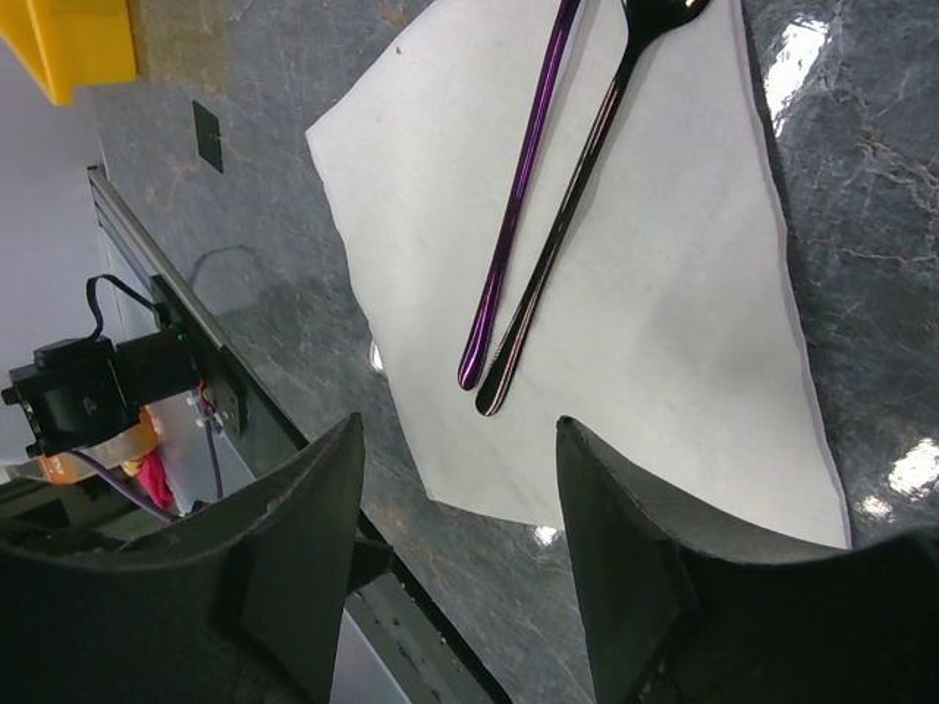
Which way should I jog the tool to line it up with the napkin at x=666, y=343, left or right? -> Right
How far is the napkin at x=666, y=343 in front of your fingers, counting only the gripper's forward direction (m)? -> ~0.032 metres
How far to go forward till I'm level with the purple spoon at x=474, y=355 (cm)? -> ~7.2 centimetres
